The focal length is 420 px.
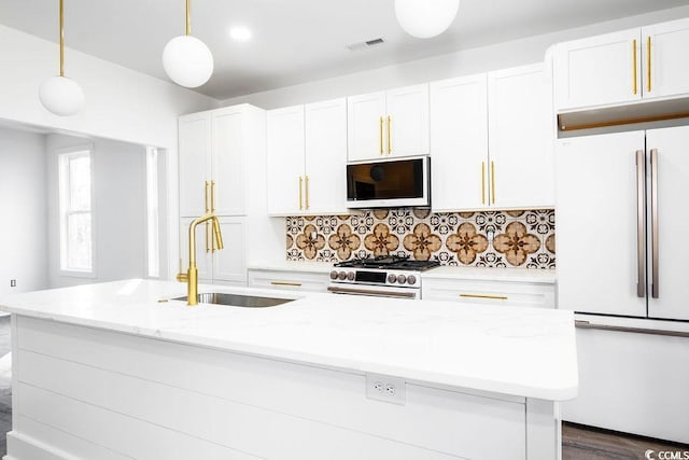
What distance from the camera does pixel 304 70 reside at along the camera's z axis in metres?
3.87

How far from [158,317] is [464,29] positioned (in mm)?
2813

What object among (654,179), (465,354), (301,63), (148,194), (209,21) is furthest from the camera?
(148,194)

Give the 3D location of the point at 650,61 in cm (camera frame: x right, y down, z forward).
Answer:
(174, -95, 241)

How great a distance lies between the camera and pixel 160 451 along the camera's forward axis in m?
1.64

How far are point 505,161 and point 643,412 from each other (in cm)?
174

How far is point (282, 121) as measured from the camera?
398 centimetres

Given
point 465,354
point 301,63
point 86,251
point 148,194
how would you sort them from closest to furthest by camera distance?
point 465,354
point 301,63
point 148,194
point 86,251

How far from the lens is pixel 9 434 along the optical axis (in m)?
2.20

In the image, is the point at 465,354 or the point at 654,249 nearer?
the point at 465,354

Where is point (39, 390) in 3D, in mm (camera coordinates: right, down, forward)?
(-1496, 786, 2080)

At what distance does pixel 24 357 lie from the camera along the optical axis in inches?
84.3

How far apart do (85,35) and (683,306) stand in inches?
167

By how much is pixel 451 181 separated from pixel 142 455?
2.59 m

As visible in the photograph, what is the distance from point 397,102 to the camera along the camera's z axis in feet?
11.3

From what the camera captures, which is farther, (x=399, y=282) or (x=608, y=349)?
(x=399, y=282)

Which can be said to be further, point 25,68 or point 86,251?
point 86,251

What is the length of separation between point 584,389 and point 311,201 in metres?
2.49

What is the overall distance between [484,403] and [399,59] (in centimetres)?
320

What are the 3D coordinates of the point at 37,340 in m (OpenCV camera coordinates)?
(-1.50, 0.54, 2.07)

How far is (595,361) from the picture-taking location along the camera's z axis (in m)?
2.51

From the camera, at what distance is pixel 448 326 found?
4.58 ft

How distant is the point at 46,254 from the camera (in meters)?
6.39
